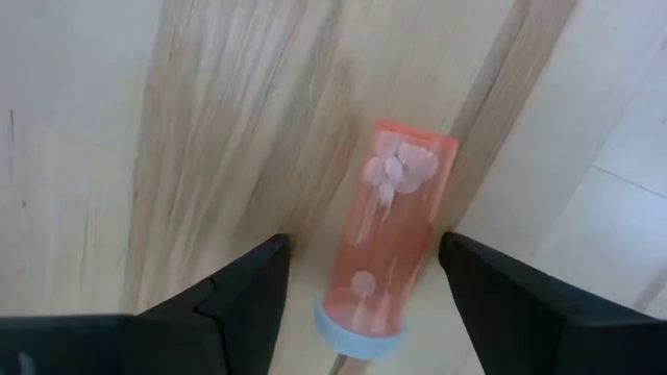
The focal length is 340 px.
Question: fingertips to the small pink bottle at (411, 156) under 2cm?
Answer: No.

